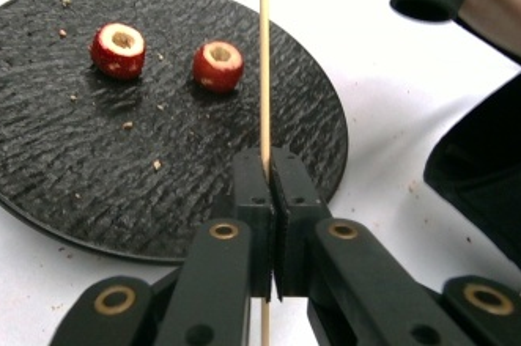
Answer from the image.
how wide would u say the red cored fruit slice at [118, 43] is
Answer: 0.028 metres
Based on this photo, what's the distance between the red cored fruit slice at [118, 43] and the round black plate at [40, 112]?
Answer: 0.061 metres
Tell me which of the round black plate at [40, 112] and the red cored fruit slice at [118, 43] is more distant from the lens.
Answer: the red cored fruit slice
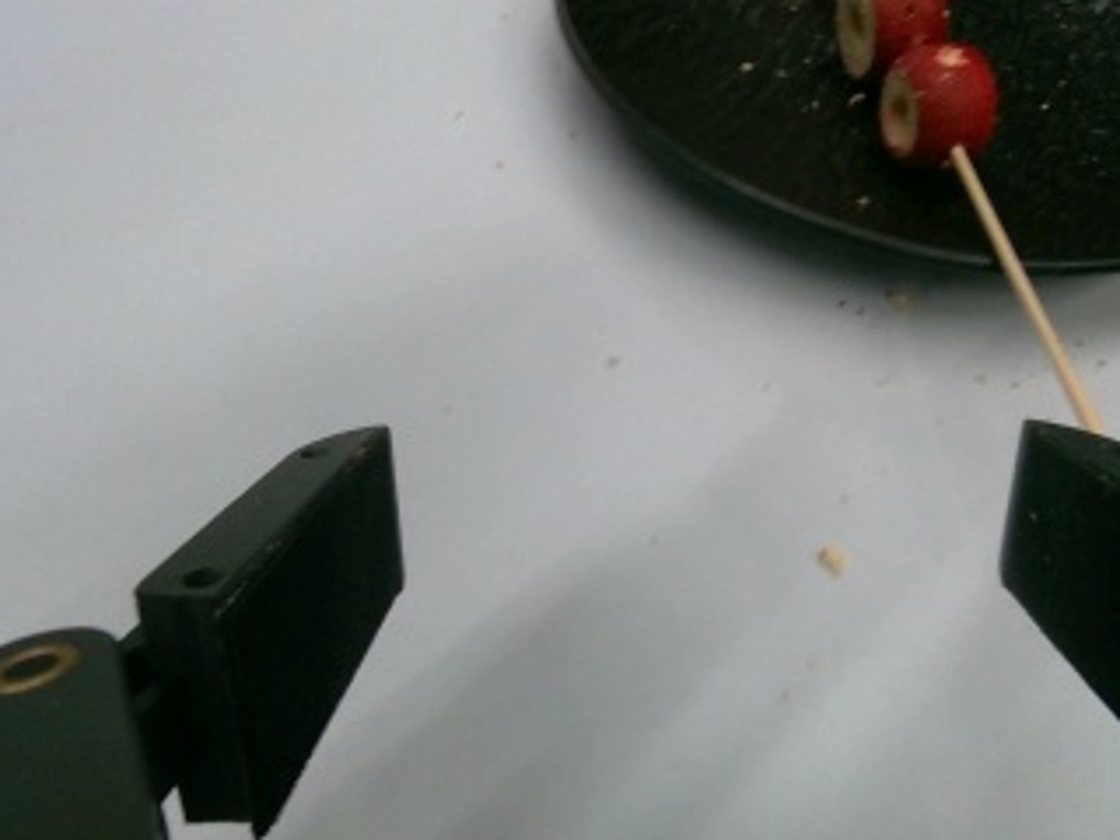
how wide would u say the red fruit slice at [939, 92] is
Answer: 0.026 metres
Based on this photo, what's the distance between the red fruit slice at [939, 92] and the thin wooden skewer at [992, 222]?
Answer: 0.035 metres
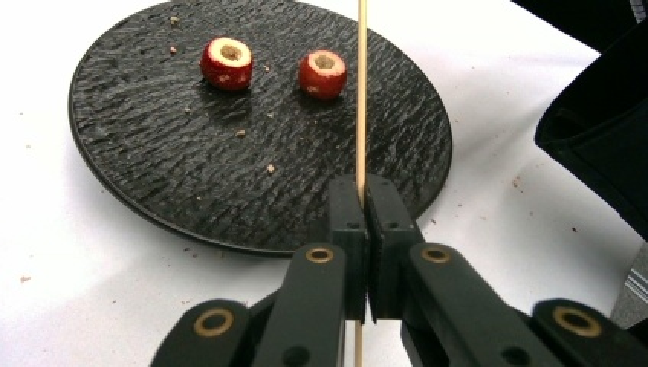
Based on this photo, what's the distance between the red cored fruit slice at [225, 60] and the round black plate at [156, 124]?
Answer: 0.052 metres
